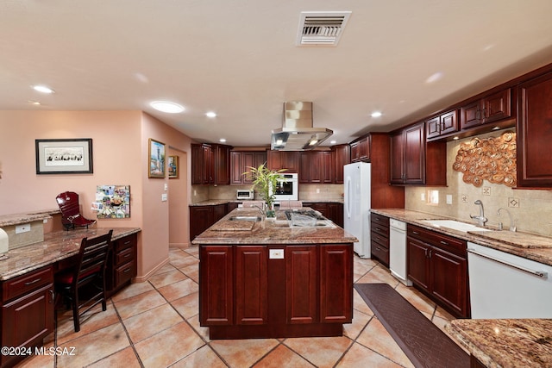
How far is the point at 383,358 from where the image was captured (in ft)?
5.44

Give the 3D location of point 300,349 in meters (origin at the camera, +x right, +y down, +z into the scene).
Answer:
(0.21, 1.43, 1.78)

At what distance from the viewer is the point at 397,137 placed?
3641 mm

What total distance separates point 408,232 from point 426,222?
318 mm

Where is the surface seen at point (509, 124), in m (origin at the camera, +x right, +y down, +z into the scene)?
(2.39, -0.61, 2.11)

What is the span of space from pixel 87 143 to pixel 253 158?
3395 millimetres

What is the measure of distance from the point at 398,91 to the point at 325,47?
1277 mm

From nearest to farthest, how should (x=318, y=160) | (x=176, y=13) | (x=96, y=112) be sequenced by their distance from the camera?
(x=176, y=13) → (x=96, y=112) → (x=318, y=160)

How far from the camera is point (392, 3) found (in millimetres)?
1190

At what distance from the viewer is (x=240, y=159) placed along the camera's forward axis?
18.4ft

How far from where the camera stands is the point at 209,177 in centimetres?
514

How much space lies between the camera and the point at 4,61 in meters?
1.71

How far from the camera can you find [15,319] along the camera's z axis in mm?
1558

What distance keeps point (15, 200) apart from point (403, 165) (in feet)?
19.0

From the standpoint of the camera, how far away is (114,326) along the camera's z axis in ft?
6.70

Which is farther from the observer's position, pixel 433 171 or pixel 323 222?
pixel 433 171

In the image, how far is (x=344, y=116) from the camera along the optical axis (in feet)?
10.6

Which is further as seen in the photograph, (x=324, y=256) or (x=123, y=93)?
(x=123, y=93)

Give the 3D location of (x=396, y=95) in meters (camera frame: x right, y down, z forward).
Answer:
(1.42, -1.05, 2.43)

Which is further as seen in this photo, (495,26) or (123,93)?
(123,93)

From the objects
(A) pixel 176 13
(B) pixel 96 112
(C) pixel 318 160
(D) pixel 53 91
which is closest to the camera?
(A) pixel 176 13

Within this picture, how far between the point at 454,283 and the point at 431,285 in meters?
0.35

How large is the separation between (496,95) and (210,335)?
3.58 metres
